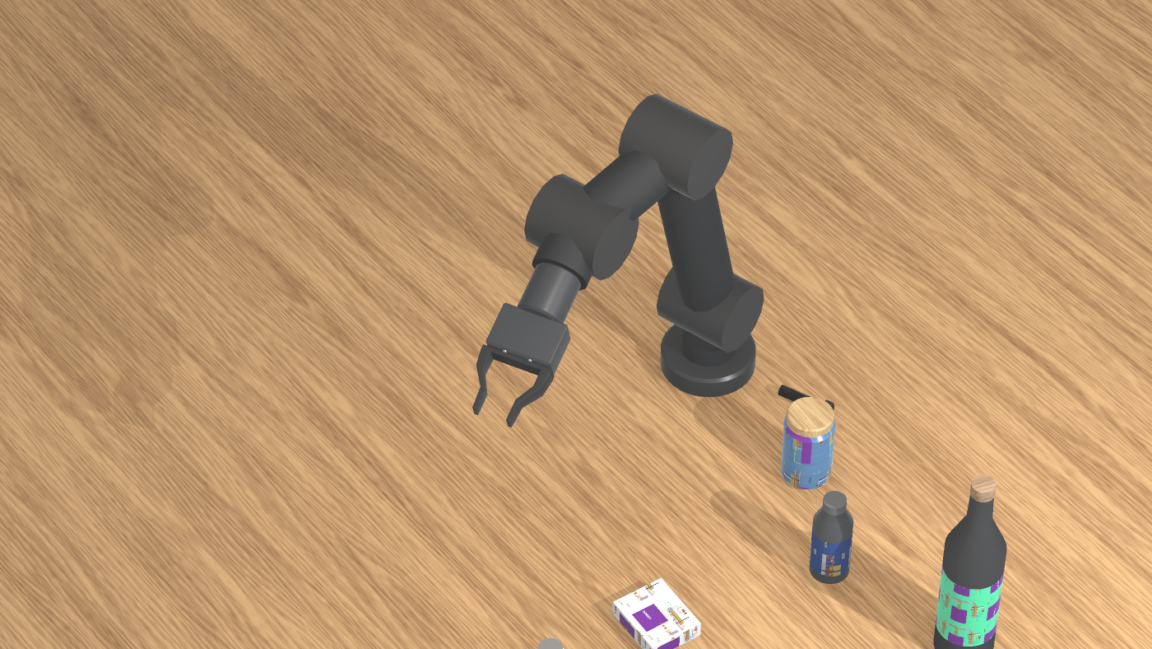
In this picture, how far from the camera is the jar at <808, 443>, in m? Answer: about 4.72 m
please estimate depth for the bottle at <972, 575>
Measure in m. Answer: about 4.46 m
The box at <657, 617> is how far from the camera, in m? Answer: about 4.61 m
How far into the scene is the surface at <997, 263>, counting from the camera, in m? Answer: about 5.09 m
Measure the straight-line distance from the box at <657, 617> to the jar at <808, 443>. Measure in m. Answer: about 0.31 m
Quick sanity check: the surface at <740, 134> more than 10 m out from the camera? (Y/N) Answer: N
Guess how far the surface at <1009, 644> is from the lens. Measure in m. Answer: about 4.61 m
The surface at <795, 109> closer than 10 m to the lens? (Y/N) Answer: Y
